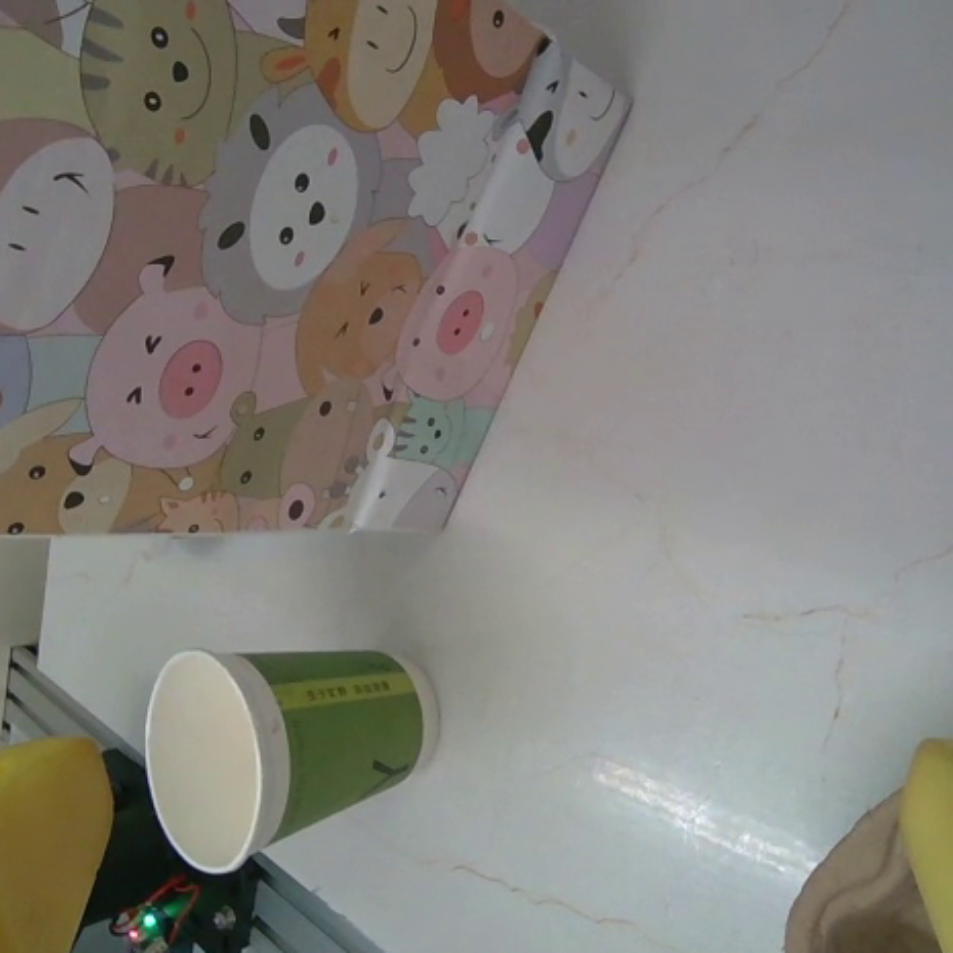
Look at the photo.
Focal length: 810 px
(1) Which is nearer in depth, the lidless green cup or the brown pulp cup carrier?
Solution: the brown pulp cup carrier
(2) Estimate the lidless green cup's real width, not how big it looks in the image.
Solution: 7.1 centimeters
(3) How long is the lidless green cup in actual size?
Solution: 12.3 centimeters
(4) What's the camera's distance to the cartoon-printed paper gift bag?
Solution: 23.8 centimeters
